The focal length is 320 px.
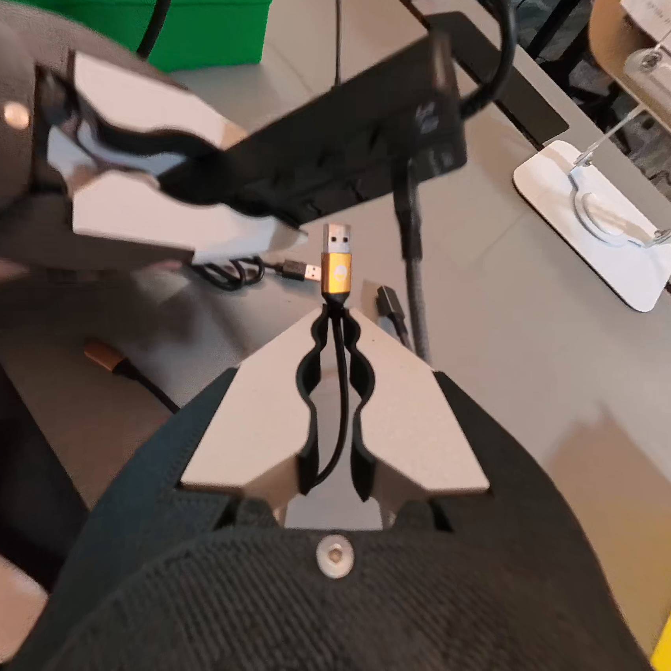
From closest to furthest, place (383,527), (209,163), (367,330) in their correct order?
(367,330)
(209,163)
(383,527)

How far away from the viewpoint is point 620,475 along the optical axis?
0.275m

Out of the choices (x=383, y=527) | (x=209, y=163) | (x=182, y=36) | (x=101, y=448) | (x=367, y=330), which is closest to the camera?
(x=367, y=330)

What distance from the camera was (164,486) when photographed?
6.4cm

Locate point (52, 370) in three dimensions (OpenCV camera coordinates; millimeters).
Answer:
(-163, 21, 185)

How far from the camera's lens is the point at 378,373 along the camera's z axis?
9.3cm

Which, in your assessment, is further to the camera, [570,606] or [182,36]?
[182,36]

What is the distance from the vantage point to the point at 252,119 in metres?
0.298

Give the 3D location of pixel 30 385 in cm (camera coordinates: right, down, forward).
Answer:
(-17.1, 2.8, 17.9)

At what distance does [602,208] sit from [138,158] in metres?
0.497

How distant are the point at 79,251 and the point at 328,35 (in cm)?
42.6

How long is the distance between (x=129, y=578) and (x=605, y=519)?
1.126 feet

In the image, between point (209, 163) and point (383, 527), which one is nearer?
point (209, 163)

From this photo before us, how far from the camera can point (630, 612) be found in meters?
0.234

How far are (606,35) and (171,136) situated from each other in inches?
14.04

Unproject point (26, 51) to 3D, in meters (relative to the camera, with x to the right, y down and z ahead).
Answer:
(-0.104, -0.096, 0.108)

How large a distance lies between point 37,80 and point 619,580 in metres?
0.441

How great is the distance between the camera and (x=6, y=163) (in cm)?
10.2

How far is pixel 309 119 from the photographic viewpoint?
0.120 meters

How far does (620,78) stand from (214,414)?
0.408 metres

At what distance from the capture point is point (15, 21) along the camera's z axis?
0.110 metres

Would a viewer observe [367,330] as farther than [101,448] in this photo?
No

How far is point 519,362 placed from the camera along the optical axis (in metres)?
0.287
